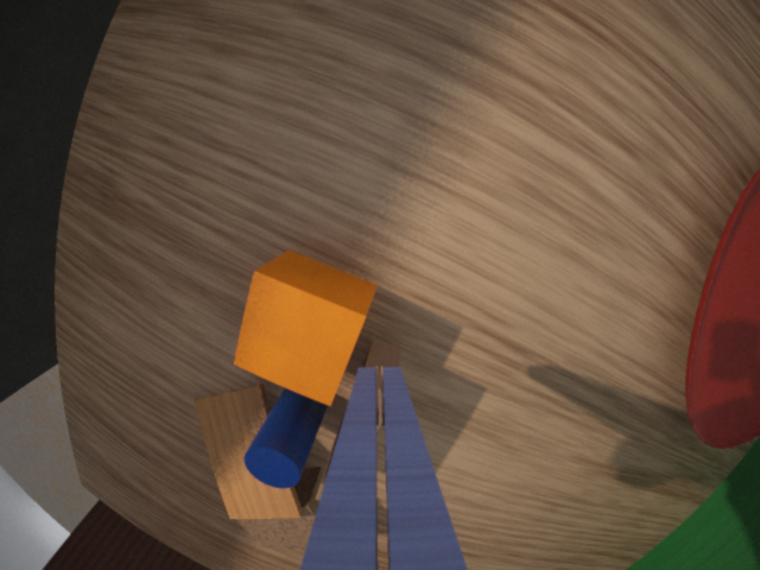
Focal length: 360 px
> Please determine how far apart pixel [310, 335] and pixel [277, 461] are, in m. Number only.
0.067
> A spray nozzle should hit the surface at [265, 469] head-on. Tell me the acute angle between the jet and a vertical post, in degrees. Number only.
0
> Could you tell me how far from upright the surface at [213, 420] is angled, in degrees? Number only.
63
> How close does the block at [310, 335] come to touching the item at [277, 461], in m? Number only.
0.022
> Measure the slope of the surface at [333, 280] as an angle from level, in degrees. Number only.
90
